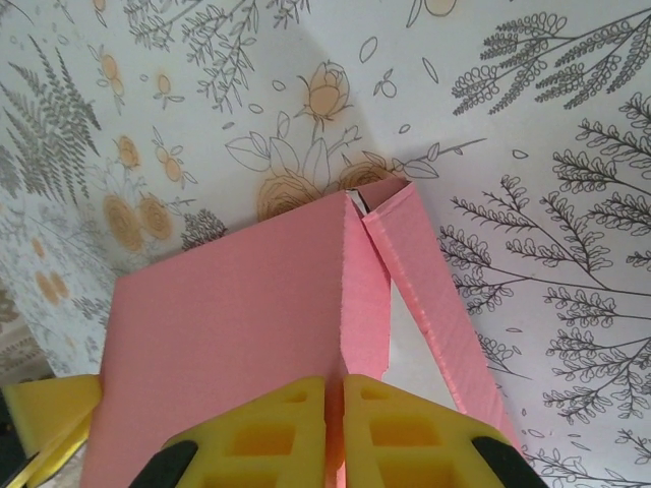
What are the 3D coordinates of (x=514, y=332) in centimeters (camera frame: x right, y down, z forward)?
(6.4, 3.1, 13.6)

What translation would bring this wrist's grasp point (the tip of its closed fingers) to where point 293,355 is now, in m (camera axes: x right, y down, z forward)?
(-0.012, -0.002, 0.026)

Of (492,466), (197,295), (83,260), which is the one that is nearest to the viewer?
(492,466)

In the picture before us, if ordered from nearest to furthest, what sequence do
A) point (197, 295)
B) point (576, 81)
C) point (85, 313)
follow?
point (576, 81), point (197, 295), point (85, 313)

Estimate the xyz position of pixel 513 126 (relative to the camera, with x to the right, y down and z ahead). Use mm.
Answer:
(52, -33, 112)

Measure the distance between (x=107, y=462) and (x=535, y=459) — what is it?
191mm

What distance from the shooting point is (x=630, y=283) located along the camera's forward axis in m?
0.11

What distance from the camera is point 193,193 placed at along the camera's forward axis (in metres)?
0.20

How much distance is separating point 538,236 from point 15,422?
0.758 ft

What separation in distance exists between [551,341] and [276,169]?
0.397 ft

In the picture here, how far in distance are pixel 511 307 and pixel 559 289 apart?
17 millimetres

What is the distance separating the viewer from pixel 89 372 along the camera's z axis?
436 millimetres

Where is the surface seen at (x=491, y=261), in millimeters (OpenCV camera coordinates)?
(54, 6, 131)

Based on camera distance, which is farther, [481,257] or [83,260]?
[83,260]

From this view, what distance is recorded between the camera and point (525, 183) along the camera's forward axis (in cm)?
11.6

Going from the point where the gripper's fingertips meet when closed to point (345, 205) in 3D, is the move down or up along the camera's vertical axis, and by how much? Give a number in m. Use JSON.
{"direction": "up", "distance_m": 0.047}

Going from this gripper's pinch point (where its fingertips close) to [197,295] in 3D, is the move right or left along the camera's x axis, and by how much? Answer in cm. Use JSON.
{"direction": "left", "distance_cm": 5.7}

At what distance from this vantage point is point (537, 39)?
101 mm

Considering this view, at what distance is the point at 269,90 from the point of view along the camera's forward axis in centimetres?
15.4

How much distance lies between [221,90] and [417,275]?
0.368 feet

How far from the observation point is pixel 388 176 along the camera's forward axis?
0.14 meters

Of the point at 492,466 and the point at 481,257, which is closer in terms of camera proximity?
the point at 492,466

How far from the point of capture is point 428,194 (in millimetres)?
134

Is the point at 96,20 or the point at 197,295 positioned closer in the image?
the point at 197,295

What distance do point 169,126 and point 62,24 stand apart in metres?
0.09

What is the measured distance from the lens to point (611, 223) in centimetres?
10.8

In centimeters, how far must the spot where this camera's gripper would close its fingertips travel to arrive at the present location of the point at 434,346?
4.9
